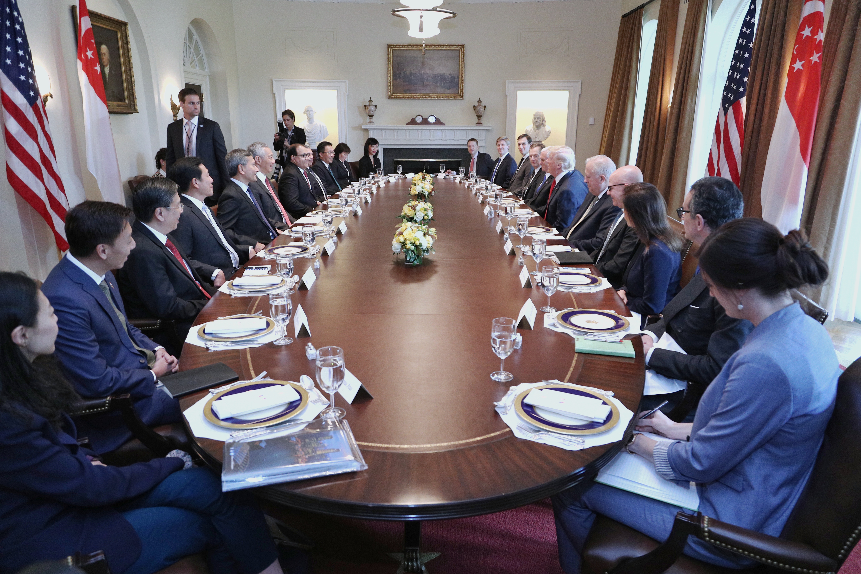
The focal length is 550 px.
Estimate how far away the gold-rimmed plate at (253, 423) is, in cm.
136.3
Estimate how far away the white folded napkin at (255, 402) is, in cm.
141.3
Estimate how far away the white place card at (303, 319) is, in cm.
190.1
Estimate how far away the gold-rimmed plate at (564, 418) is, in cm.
134.1
